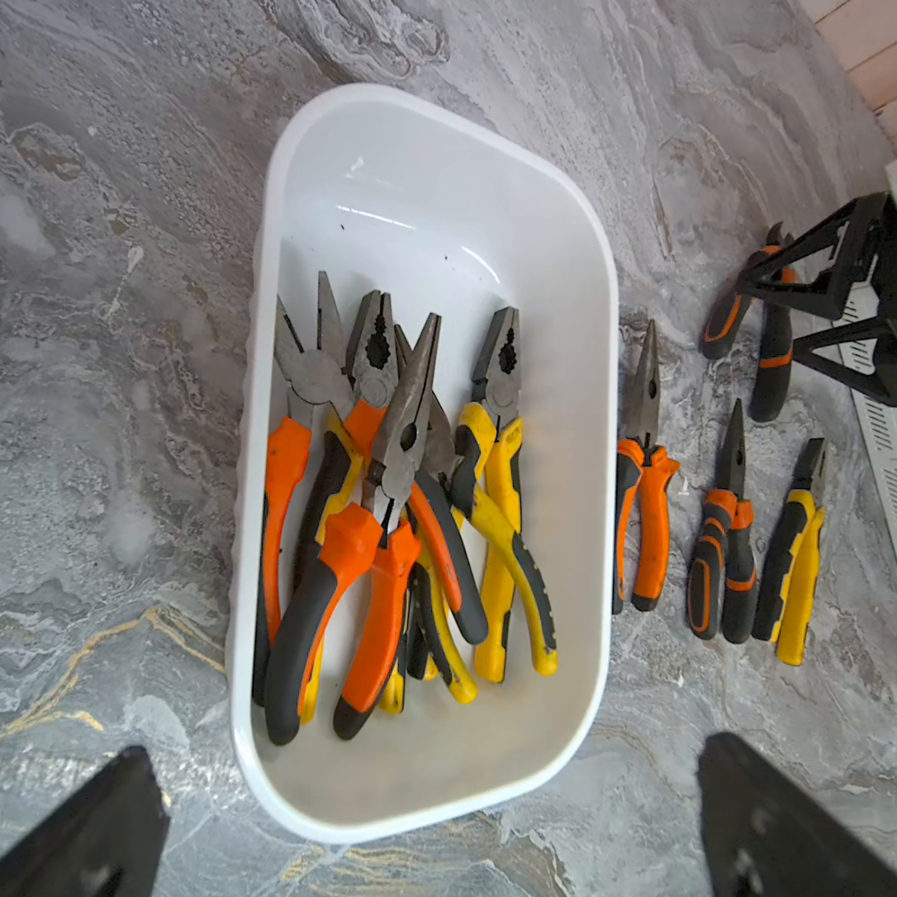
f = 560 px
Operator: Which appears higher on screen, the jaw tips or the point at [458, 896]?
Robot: The jaw tips
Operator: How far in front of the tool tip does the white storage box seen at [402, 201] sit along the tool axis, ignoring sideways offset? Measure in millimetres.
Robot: 216
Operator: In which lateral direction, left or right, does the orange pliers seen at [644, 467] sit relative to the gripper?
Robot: right
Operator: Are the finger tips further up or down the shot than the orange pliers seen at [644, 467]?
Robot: Down
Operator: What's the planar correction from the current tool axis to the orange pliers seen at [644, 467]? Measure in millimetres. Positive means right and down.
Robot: (129, 73)
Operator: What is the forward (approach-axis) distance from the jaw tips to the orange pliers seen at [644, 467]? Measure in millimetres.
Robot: 228
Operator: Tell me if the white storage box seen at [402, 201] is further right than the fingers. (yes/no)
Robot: No
